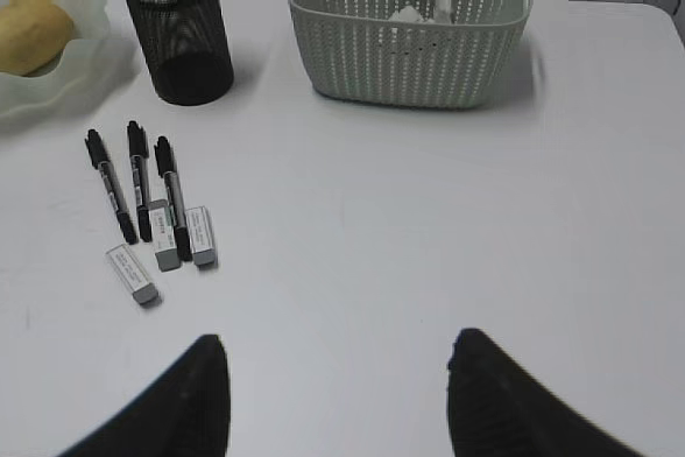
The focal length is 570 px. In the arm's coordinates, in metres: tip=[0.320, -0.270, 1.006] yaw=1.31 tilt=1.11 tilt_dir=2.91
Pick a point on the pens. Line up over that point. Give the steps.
Pens: pixel (139, 188)
Going straight down, the gripper lands: below the picture
Gap right in the picture ≈ -0.167 m
Gap up in the picture ≈ 0.277 m
Picture right, in the arm's axes = (cos(yaw), sin(yaw)) = (cos(1.31), sin(1.31)) = (0.258, 0.966)
Picture up, in the arm's axes = (-sin(yaw), cos(yaw)) = (-0.966, 0.258)
Move = gap right × picture right + gap up × picture up = -0.167 × (0.258, 0.966) + 0.277 × (-0.966, 0.258) = (-0.311, -0.090) m
New position = tip + move = (0.320, -0.270) + (-0.311, -0.090) = (0.009, -0.360) m
Distance to move = √((-0.311)² + (-0.090)²) = 0.324 m
Lined up to begin with (within 0.02 m)? 0.324 ≥ 0.02, so no
